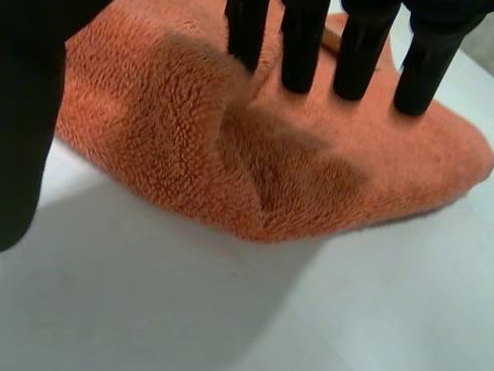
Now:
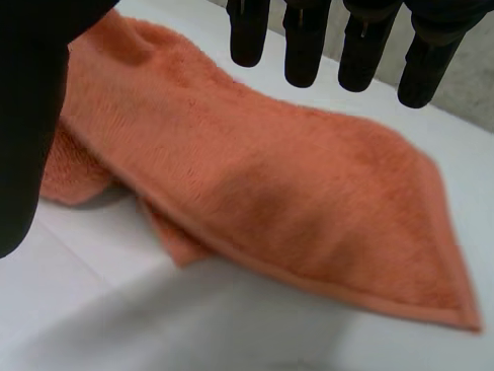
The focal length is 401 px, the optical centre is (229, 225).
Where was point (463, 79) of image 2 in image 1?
out of view
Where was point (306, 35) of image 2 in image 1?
moved
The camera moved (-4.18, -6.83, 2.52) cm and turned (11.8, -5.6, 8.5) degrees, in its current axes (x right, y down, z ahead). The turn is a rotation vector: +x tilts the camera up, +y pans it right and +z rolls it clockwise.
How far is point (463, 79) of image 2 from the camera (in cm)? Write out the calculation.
Same point in image 1: out of view, so can't triangulate
Depth by eye ≈ 51.8 cm
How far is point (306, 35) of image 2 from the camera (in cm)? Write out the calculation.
Same point in image 1: it moved, so can't triangulate
Depth by eye ≈ 13.2 cm
